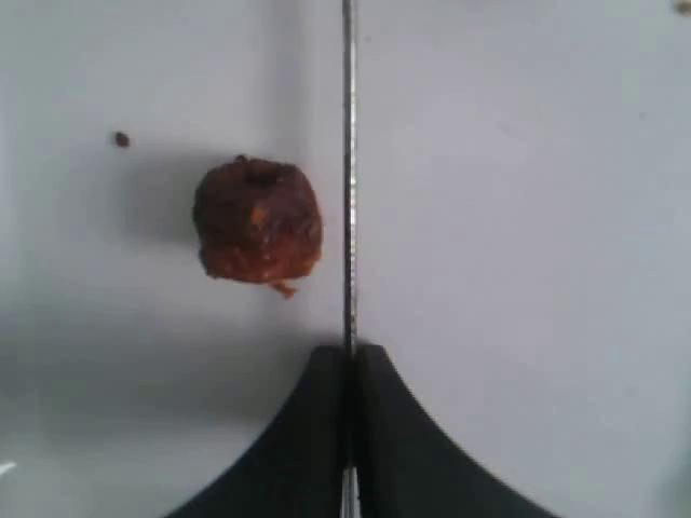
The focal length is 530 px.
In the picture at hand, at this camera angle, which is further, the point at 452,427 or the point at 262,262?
the point at 452,427

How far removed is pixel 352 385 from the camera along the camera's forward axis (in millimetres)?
98

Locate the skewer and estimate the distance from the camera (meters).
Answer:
[350,162], 0.109 meters

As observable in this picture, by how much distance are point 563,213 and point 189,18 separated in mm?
85

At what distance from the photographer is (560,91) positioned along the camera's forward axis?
0.107m

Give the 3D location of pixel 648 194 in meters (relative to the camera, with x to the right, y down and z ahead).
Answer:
(0.064, -0.009, 0.112)

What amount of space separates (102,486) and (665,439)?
0.439ft

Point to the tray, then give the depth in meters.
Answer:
(517, 216), 0.113 meters

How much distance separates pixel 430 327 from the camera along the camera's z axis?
11.9cm

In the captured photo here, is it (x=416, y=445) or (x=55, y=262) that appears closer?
(x=416, y=445)

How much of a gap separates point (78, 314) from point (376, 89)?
8.1 cm

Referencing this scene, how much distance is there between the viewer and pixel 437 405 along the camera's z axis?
12.4cm

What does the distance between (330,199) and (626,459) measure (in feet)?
0.308

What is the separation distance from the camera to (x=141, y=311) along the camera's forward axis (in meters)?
0.118

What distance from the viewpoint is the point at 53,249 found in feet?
0.376

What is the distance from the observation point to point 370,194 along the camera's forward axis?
112 millimetres

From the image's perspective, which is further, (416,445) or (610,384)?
(610,384)

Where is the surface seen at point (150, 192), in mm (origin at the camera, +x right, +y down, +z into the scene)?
(-40, -9, 112)

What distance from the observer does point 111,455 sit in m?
0.126
